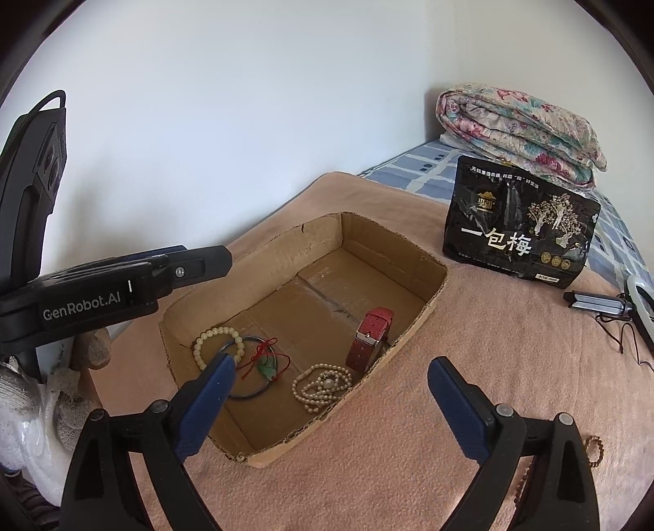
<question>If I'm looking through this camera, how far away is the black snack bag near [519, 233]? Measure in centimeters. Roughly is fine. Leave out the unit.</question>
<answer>27</answer>
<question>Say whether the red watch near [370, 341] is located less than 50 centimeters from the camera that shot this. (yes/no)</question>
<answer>Yes</answer>
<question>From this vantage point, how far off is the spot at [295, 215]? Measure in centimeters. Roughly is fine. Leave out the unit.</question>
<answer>44</answer>
